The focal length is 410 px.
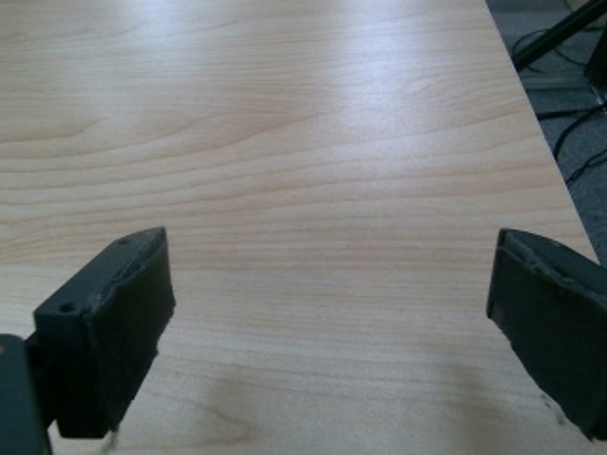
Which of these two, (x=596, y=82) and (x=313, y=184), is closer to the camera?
(x=313, y=184)

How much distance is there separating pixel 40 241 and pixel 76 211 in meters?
0.017

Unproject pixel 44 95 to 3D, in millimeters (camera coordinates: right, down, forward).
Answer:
(-139, -71, 218)

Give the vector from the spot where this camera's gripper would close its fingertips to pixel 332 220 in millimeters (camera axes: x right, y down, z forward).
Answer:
(3, -9, 36)

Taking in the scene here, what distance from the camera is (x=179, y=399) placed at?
113 mm

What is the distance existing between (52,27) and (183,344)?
262mm

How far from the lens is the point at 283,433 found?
105mm

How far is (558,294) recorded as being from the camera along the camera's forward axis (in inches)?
2.85

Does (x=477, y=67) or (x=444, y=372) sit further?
(x=477, y=67)

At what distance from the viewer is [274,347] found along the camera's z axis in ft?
0.394

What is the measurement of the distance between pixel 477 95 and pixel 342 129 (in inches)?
2.56

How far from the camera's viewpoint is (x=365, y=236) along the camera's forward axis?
143 mm

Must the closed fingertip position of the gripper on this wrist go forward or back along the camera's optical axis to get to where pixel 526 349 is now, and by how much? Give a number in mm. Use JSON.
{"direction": "back", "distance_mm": 31}

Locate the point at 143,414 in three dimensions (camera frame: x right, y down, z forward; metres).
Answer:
(-0.044, 0.051, 0.111)

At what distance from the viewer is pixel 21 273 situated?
14.4 cm

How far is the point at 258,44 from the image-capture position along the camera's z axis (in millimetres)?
233

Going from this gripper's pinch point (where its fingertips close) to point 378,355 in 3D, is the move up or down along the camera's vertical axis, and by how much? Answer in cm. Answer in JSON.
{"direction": "down", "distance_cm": 3.0}

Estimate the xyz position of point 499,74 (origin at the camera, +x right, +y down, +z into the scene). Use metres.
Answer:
(0.094, -0.073, 0.197)

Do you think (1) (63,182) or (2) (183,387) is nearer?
(2) (183,387)

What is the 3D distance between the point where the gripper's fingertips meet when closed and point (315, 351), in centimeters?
3.0

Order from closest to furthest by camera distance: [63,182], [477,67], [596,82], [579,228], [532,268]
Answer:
[532,268] < [579,228] < [63,182] < [477,67] < [596,82]

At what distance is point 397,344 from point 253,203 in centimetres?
7.3

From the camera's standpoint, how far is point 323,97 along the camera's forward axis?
19.6 centimetres

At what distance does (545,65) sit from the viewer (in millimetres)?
1284

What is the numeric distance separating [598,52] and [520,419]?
1.365 meters

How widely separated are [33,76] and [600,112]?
1326 millimetres

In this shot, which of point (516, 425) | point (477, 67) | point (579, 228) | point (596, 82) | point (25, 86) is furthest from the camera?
point (596, 82)
